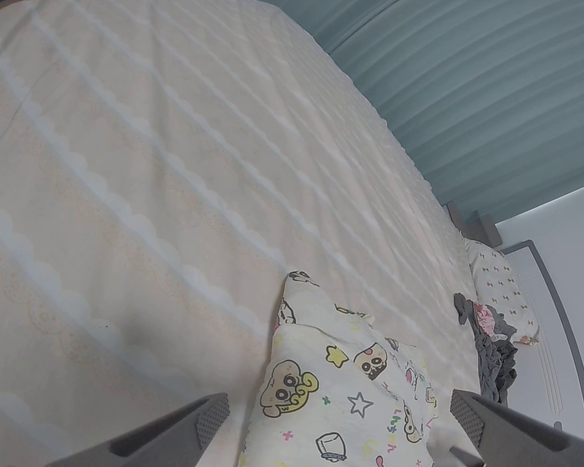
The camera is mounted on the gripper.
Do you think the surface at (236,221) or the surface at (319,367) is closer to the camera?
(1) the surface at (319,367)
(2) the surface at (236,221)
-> 1
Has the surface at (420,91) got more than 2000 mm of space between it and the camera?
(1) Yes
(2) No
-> 2
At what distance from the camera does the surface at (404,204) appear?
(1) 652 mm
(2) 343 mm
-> 1
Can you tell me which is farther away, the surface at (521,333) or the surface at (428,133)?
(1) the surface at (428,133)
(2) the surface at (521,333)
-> 1
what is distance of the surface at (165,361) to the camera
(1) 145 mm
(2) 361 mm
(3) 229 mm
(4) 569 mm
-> 1
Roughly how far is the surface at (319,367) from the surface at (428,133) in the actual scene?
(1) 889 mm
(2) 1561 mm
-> 2
